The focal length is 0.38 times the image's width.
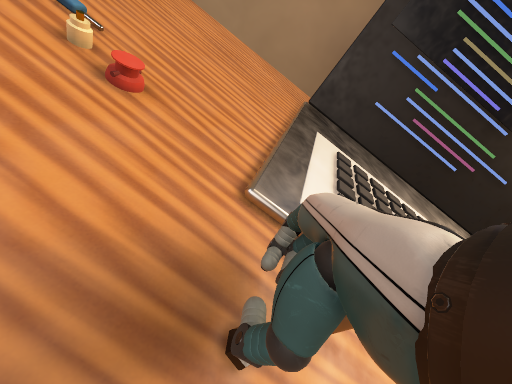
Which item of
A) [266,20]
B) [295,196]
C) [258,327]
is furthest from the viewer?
[266,20]

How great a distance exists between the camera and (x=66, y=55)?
0.247m

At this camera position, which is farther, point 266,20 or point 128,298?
point 266,20

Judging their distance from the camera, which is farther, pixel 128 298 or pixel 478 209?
pixel 478 209

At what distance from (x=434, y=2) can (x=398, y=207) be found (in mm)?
568

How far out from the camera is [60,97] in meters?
0.206

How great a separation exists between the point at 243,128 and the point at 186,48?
0.867ft

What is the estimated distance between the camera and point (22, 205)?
137 millimetres

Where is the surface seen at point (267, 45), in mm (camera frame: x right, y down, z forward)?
(78, -996, 1417)

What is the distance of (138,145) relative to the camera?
22.0cm

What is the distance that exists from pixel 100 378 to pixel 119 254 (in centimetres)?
6.8

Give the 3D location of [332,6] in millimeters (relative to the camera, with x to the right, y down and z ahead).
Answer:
(446, -1083, 1217)

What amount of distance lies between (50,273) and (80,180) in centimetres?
7.4

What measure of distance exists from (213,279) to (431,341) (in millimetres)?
156

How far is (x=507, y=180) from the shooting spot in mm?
676

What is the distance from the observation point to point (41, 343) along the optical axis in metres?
0.106

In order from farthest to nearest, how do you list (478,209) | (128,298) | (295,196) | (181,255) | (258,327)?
1. (478,209)
2. (295,196)
3. (181,255)
4. (128,298)
5. (258,327)

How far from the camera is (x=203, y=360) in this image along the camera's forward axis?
0.449 feet

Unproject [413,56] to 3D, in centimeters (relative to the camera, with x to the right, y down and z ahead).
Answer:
(45.6, -39.2, 60.3)

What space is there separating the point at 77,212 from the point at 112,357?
0.098m

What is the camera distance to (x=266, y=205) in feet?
0.820

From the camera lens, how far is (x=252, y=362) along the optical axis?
0.116 meters

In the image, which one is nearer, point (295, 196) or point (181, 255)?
point (181, 255)
